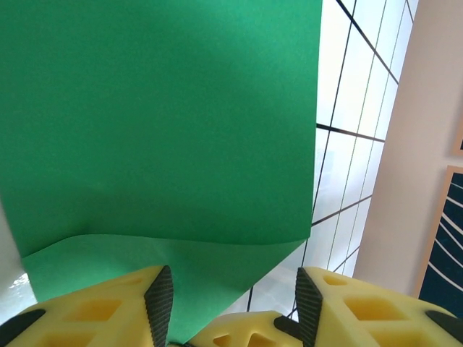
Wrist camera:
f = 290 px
camera range to the green paper @ (158, 118) ... 11.6 centimeters
the green paper @ (158, 118) vertical misalignment, end effector frame ... 4.1 centimeters up
the green paper @ (158, 118) left/right from fingers ... 3.1 centimeters to the left
